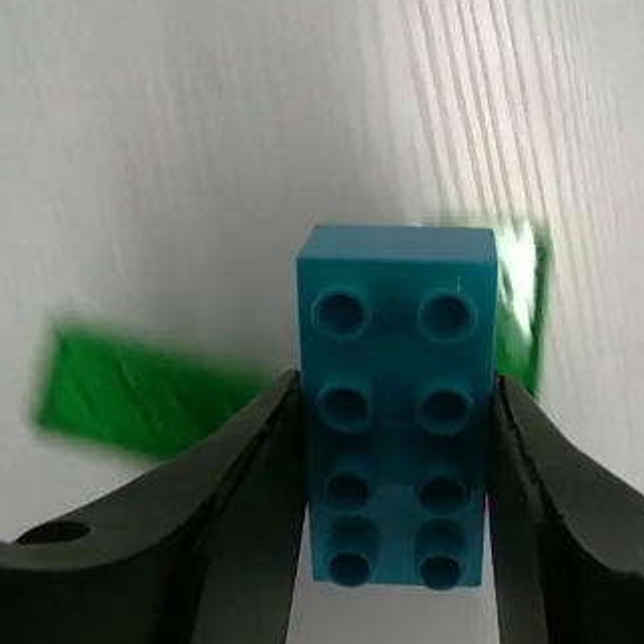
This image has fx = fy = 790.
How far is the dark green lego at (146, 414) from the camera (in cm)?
21.6
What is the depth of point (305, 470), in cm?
13.3
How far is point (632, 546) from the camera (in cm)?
7.2
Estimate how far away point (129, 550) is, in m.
0.068
